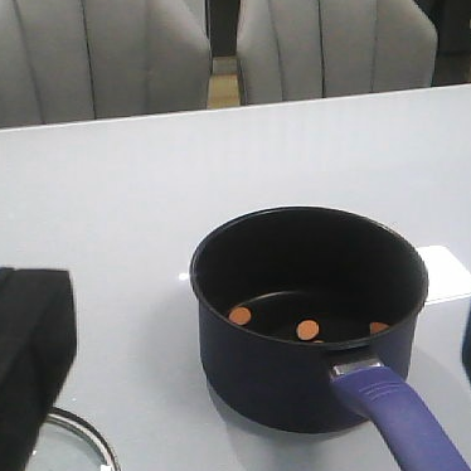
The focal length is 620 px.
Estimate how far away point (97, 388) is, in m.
0.455
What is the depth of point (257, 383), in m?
0.398
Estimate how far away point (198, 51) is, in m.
1.319
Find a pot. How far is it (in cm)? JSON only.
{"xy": [311, 295], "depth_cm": 54.1}
